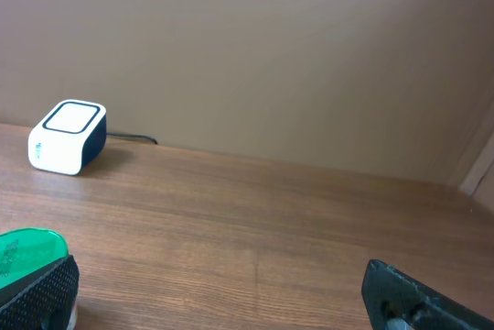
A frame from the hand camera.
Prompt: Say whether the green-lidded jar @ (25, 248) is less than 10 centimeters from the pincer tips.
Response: Nope.

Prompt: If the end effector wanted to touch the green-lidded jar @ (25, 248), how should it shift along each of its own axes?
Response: Left by 14.8 centimeters; down by 7.9 centimeters; forward by 10.2 centimeters.

